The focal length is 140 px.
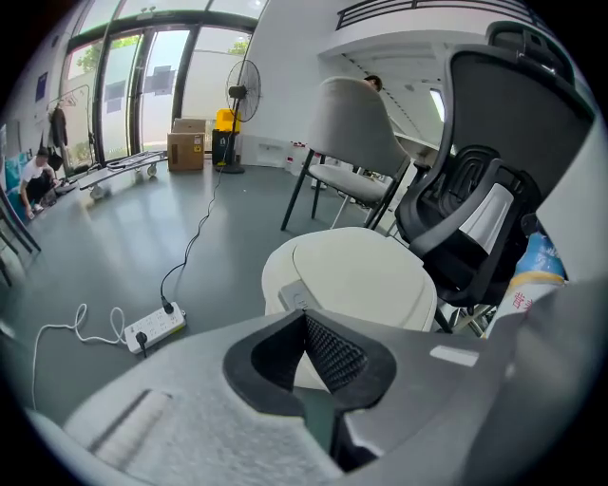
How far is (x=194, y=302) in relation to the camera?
0.43 m

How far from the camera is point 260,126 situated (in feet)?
6.64

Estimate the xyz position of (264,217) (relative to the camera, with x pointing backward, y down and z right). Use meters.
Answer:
(-1.006, -0.166, -0.281)

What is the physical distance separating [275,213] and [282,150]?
1963 mm

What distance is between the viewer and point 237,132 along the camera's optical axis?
187.1 centimetres

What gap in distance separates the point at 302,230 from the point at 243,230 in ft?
1.29

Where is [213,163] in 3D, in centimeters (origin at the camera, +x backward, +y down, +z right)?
(-189.5, -122.5, -143.0)

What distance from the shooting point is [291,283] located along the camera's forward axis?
0.472 ft

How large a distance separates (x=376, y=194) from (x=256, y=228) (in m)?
0.70

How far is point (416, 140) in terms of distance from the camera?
0.47 meters

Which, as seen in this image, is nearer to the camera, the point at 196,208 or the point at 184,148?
the point at 196,208

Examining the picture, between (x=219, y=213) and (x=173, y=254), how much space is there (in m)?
0.46

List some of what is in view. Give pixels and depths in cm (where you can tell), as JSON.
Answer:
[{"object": "brown box", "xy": [188, 147], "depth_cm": 133.9}, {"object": "standing fan", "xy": [242, 96]}]

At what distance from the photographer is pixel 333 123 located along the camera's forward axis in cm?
40.1

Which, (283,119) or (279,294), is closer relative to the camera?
(279,294)

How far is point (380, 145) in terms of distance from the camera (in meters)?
0.39

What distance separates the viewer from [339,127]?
1.308 ft

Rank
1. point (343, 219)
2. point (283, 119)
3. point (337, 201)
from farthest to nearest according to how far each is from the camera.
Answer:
point (283, 119) > point (337, 201) > point (343, 219)
